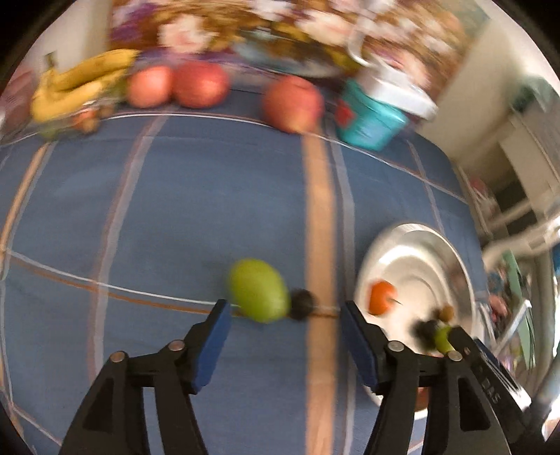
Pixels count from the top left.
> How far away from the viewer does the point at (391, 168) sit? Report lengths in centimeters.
30.0 cm
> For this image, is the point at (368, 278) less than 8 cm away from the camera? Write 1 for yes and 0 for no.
0
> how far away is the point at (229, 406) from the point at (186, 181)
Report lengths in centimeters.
21.4 cm
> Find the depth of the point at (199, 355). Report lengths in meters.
0.068 m
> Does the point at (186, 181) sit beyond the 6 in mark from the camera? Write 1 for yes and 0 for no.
1
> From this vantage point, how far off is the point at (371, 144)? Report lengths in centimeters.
29.2 cm
